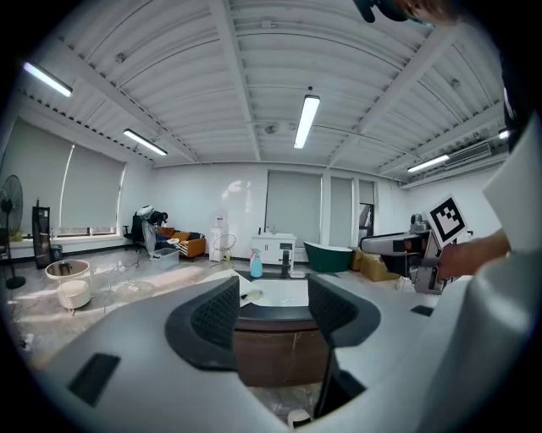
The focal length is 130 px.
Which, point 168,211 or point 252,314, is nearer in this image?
point 252,314

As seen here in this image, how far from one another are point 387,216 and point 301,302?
4417 millimetres

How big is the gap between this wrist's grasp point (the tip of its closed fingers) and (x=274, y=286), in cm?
69.7

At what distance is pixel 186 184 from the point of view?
3.321 metres

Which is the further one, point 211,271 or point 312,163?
point 312,163

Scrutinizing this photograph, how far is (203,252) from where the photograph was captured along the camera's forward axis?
314.0 centimetres

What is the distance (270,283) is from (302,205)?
289.0cm

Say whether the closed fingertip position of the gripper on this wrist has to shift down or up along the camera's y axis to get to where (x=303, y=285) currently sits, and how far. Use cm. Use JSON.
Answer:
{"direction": "down", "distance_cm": 37.8}

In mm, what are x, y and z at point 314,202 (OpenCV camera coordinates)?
(1187, -363, 3409)

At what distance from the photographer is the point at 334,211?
339.2cm

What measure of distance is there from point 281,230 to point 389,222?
350.3 centimetres

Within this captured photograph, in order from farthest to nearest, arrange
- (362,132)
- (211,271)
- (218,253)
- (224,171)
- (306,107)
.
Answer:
(224,171) > (218,253) > (211,271) > (362,132) > (306,107)

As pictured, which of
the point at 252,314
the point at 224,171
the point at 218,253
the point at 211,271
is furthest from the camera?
the point at 224,171

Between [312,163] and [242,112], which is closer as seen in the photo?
[242,112]

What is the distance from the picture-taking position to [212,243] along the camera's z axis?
9.614 ft

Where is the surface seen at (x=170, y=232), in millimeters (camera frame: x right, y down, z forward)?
(-2860, 494, 3048)

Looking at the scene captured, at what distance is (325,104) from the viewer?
56.37 inches

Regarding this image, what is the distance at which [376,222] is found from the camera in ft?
10.777

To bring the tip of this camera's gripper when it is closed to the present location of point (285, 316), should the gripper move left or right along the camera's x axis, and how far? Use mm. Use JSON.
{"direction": "right", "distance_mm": 49}

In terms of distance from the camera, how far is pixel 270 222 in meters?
3.378

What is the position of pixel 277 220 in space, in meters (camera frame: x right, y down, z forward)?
(0.153, 0.125, 3.383)

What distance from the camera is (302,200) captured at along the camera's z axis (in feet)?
11.209

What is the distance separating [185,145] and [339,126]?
3.423m

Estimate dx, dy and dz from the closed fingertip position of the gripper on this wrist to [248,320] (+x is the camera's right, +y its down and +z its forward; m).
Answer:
(-0.095, 0.343, 0.289)

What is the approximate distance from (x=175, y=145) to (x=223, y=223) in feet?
7.332

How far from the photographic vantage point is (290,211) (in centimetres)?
339.8

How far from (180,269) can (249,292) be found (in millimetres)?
2512
